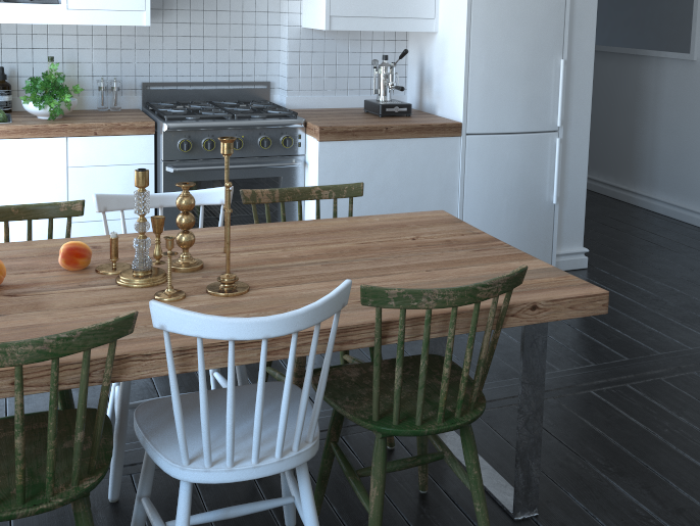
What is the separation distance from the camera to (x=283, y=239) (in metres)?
2.95

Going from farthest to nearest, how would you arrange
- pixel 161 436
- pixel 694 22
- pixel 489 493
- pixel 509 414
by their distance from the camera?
pixel 694 22 > pixel 509 414 > pixel 489 493 > pixel 161 436

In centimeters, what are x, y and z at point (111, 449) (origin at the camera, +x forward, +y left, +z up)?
(221, 55, -42)

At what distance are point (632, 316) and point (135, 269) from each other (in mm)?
2756

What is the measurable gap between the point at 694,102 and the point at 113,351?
5179 mm

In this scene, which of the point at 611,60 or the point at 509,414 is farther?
the point at 611,60

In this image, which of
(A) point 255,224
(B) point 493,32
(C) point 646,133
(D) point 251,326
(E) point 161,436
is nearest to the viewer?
(D) point 251,326

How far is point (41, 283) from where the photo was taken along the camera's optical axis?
8.18 feet

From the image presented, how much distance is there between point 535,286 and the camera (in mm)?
2513

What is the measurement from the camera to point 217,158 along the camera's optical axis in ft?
14.3

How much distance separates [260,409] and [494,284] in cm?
63

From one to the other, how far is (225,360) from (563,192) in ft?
10.8

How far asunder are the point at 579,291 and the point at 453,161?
2.23 metres

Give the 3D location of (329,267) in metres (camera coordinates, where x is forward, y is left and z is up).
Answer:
(2.68, 0.06, -0.01)

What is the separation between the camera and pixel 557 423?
11.0ft

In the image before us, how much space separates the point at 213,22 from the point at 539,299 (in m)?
3.05

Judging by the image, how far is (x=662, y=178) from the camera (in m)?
6.47

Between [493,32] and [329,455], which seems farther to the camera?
[493,32]

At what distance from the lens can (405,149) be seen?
450cm

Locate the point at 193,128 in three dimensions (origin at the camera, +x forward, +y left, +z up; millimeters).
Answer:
(4252, 741, 635)

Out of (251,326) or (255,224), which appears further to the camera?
(255,224)

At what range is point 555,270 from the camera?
2671 mm

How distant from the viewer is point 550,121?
475 cm
